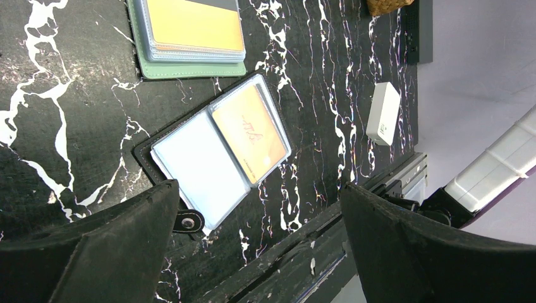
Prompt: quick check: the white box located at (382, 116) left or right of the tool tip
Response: Right.

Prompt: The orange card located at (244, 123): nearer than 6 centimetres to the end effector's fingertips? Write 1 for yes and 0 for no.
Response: 0

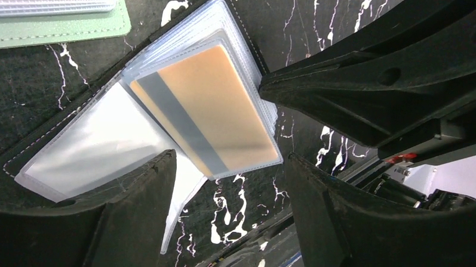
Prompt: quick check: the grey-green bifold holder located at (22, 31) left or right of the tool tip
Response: Left.

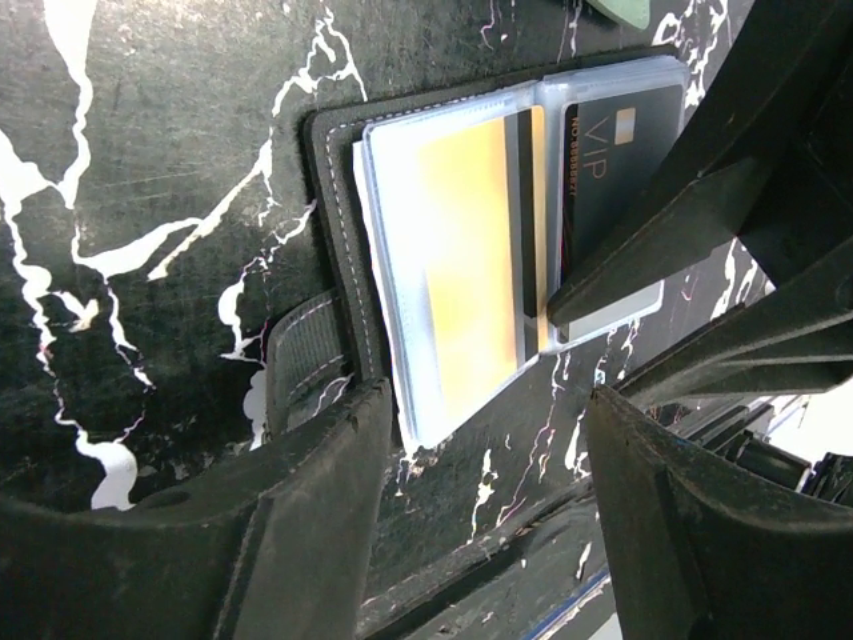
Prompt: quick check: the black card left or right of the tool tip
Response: Right.

